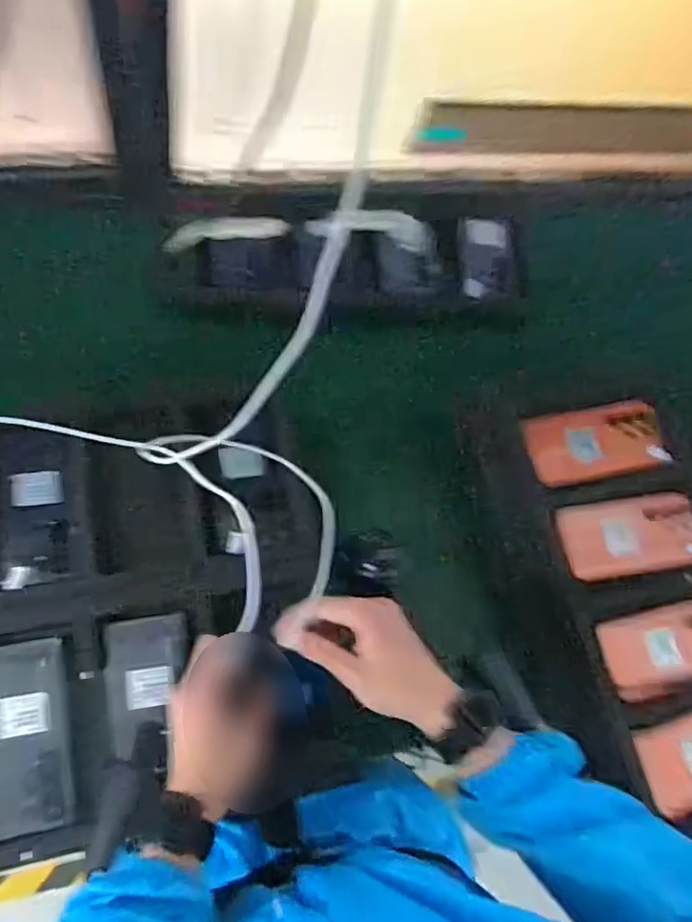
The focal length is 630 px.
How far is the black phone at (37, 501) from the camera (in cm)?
68.1
